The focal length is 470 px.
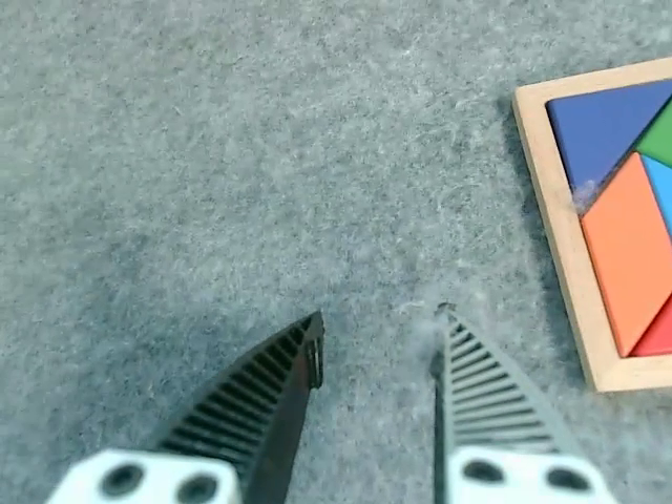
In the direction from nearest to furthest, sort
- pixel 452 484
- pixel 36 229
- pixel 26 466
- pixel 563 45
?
pixel 452 484
pixel 26 466
pixel 563 45
pixel 36 229

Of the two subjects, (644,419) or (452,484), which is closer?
(452,484)

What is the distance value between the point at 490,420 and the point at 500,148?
14.1cm

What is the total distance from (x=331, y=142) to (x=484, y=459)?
6.54 inches

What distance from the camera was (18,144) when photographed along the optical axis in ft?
0.84

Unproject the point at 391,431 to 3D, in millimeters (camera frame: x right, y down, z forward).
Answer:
(20, 63, 168)

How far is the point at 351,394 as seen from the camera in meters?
0.17

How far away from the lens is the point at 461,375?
98mm

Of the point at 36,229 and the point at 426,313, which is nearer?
the point at 426,313

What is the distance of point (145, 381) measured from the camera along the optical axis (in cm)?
19.2

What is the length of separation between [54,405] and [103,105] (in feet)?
0.50

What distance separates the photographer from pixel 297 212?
208mm

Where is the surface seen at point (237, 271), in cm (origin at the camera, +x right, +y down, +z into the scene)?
(-4.2, 0.8, 20.3)

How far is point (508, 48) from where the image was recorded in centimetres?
21.6

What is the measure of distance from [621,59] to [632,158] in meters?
0.06

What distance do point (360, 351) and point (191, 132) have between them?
13.7 centimetres

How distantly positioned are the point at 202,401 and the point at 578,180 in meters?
0.15

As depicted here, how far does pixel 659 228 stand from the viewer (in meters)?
0.17

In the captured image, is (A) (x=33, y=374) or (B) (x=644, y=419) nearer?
(B) (x=644, y=419)

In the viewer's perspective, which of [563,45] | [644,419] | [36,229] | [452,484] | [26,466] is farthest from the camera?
[36,229]

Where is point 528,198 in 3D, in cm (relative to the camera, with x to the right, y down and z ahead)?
(7.7, -2.1, 18.9)

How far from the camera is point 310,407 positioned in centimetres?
17.6

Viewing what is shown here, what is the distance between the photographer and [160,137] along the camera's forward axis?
0.24m
